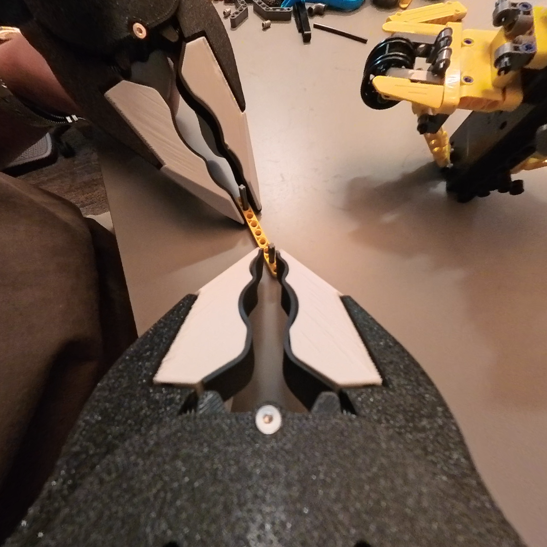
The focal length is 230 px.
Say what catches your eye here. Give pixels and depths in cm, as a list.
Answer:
- grey peg (242, 195): 16.3 cm
- yellow toy machine (461, 85): 12.9 cm
- table (385, 296): 16.3 cm

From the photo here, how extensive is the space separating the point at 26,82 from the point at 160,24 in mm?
132

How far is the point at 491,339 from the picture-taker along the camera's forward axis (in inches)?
5.99

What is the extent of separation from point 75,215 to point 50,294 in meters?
0.099

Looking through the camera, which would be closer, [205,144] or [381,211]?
[381,211]

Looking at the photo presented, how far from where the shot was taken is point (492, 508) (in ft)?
0.141

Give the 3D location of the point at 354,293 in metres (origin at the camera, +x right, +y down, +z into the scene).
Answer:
(0.058, 0.014, 0.164)

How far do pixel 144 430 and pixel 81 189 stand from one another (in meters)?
1.415

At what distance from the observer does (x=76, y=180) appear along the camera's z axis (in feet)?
3.605

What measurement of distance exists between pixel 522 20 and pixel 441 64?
3.7 centimetres

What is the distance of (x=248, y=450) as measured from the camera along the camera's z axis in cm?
4.7

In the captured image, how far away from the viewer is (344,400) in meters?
0.061

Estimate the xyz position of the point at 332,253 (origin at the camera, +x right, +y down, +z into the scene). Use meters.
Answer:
(0.045, -0.015, 0.174)

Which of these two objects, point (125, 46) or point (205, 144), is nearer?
point (125, 46)

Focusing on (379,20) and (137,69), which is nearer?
(137,69)

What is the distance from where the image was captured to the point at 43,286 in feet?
0.435

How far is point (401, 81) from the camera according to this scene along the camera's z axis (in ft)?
0.430

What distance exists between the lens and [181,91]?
0.458ft
